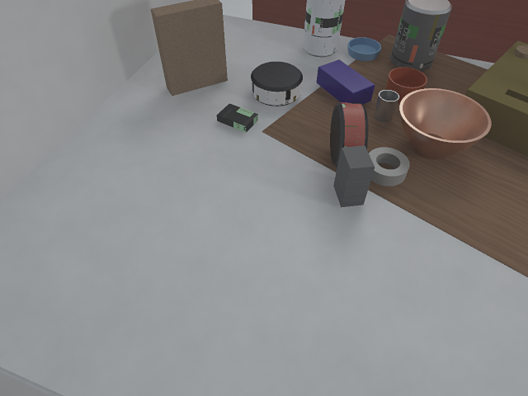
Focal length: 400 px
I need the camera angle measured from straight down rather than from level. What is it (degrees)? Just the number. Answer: 41
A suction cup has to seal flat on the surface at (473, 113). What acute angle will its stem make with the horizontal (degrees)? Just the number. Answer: 21
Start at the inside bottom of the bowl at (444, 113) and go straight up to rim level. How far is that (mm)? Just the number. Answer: 56
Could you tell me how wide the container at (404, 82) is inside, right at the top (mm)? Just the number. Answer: 57
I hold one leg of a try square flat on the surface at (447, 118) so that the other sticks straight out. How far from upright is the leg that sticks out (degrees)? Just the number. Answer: 60
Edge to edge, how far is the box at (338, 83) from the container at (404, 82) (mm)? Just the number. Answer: 30
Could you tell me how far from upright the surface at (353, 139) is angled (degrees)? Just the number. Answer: 34
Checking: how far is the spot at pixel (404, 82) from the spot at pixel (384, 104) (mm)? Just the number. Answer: 119
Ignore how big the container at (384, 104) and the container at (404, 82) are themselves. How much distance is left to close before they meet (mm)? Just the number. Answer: 30
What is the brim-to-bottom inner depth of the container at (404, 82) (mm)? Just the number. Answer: 27
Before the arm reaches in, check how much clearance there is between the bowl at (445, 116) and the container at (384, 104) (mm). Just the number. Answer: 20
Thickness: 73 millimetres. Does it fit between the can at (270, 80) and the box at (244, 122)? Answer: No
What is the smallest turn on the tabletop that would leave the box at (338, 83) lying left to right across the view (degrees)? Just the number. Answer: 58
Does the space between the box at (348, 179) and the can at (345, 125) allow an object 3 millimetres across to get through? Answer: Yes
